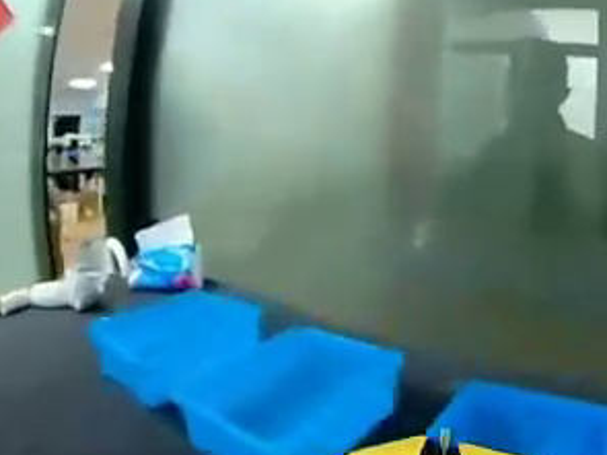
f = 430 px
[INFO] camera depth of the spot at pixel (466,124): 43.2 centimeters.
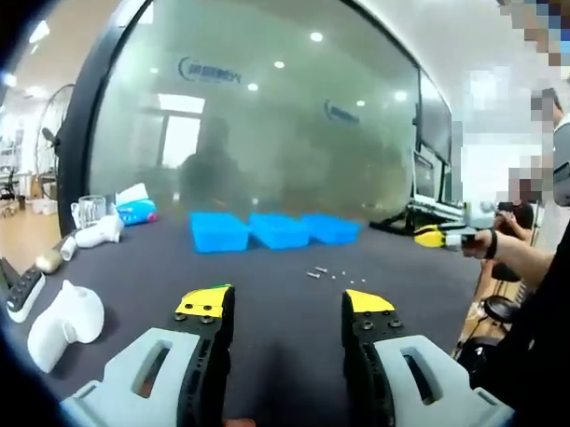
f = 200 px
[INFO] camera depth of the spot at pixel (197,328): 6.4 centimeters.
